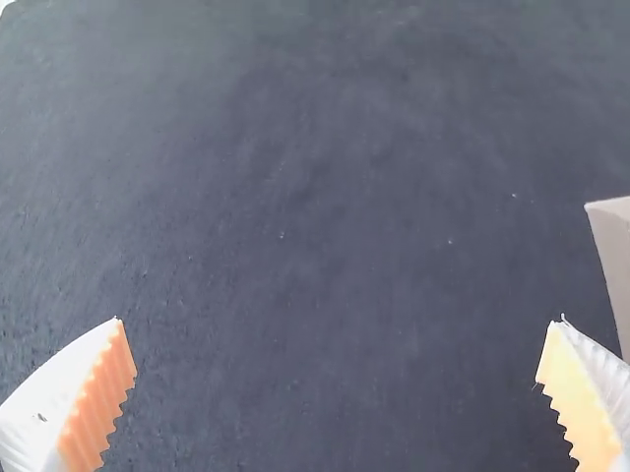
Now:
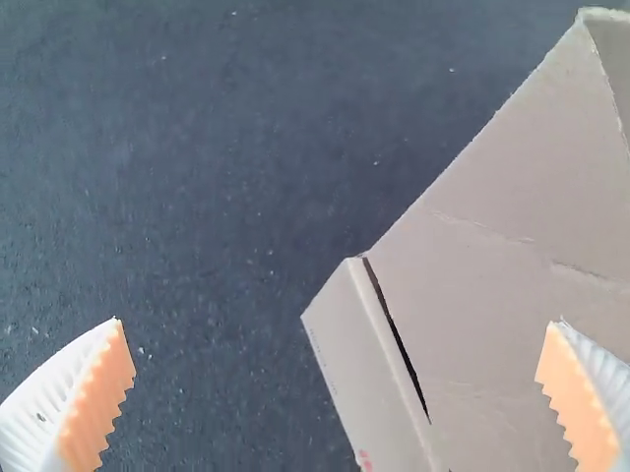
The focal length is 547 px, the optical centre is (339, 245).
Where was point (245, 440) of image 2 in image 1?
out of view
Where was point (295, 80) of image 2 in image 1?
[572, 276]
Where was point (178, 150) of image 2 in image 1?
[468, 347]
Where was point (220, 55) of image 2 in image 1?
[504, 243]
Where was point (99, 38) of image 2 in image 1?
[376, 204]
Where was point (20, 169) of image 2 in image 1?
[294, 343]
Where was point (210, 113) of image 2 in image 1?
[497, 309]
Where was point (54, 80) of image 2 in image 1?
[329, 245]
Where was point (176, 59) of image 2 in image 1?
[462, 243]
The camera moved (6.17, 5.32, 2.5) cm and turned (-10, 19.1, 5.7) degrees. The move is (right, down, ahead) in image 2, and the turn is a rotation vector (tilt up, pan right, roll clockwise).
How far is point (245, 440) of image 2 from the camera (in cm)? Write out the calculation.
In image 1: out of view, so can't triangulate
Depth by eye ≈ 23.7 cm
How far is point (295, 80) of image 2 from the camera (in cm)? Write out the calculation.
In image 1: (572, 276)
Lens distortion: too large to triangulate
Depth by eye ≈ 32.0 cm
